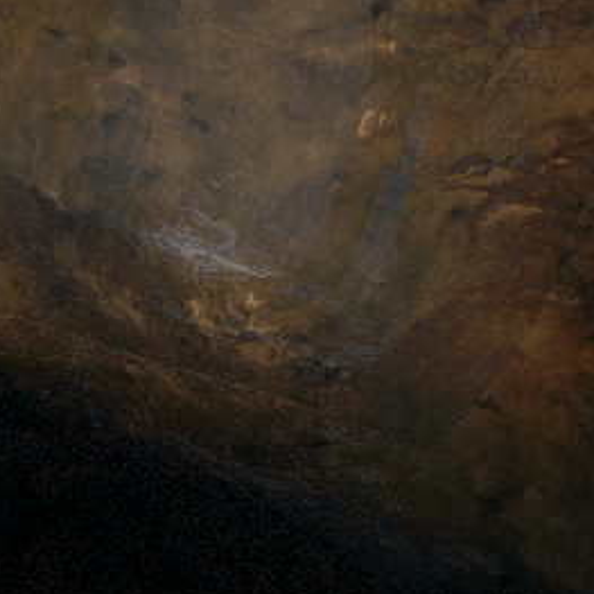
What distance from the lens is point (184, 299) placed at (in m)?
7.36

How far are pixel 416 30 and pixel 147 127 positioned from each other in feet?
22.5

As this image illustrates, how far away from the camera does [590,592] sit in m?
4.46

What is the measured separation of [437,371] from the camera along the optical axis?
6.49 metres

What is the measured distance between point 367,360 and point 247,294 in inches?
68.8

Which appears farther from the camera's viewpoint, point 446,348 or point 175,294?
point 175,294

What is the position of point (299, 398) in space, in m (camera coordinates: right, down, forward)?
(-0.02, 0.83, 6.10)

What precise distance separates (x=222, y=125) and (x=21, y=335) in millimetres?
10139

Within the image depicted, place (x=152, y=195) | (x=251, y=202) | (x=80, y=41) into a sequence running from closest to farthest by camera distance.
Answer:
(x=80, y=41) → (x=152, y=195) → (x=251, y=202)

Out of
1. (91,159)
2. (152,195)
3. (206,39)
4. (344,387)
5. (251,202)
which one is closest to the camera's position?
(344,387)

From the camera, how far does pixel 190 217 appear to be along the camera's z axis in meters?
11.1

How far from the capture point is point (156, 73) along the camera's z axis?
46.4 feet

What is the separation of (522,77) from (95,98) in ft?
25.6

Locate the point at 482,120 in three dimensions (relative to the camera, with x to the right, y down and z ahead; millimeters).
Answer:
(1815, -1797, 7537)

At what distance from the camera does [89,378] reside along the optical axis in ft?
15.3

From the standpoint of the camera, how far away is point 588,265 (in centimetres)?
510

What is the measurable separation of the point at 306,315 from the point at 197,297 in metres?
1.34

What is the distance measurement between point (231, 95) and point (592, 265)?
10.4m

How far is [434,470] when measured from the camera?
527 centimetres

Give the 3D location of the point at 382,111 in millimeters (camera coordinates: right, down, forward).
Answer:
(1094, -2506, 9830)

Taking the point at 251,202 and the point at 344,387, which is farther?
the point at 251,202

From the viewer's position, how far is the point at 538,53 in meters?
6.64

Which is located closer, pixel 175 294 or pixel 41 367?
pixel 41 367
